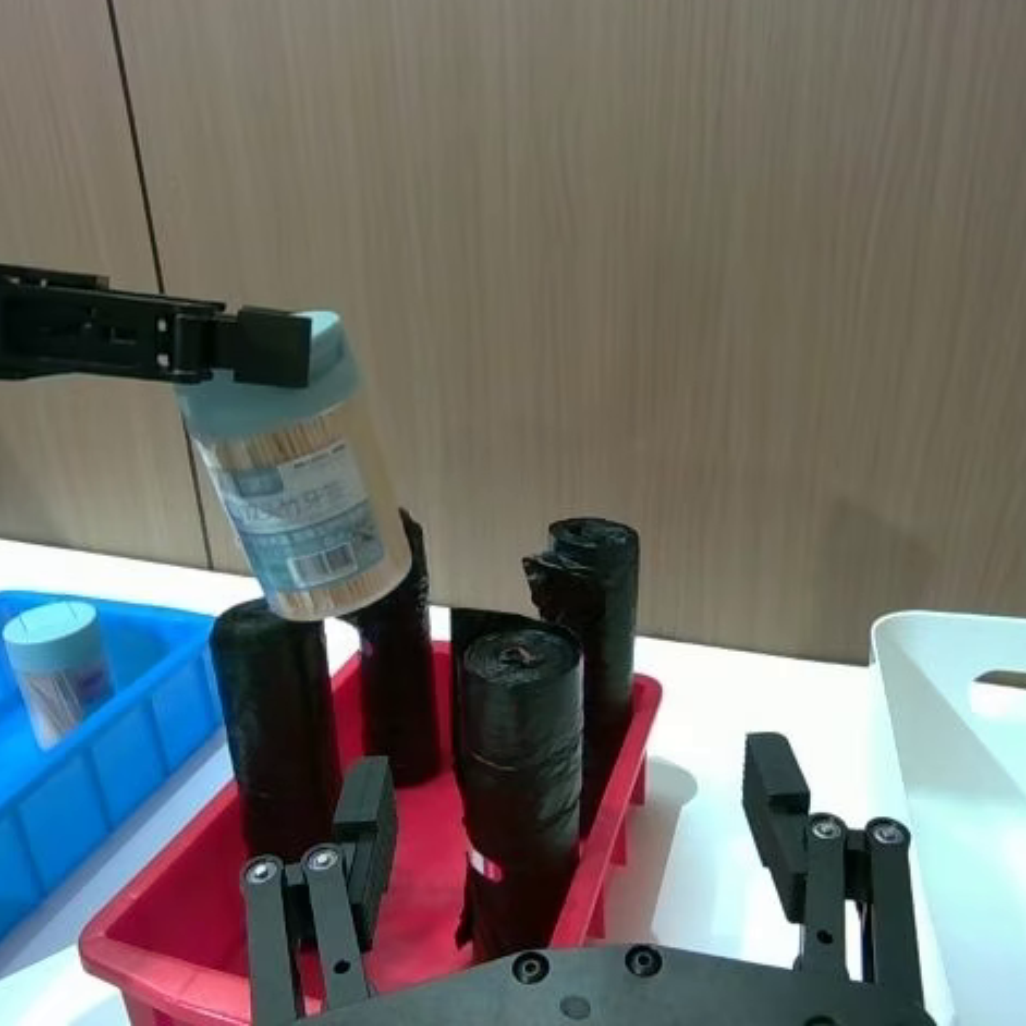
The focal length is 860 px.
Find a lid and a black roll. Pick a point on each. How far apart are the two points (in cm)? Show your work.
Lid: at (57, 634), depth ≈ 49.4 cm
Black roll: at (271, 661), depth ≈ 33.5 cm
Gap across the image ≈ 17.7 cm
Depth gap = 49.4 - 33.5 = 15.9 cm
Distance = √(gap across the image² + depth gap²) = √(17.7² + 15.9²) = 23.8 cm
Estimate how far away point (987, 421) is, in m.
0.528
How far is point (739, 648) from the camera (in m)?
0.638
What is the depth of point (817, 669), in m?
0.614
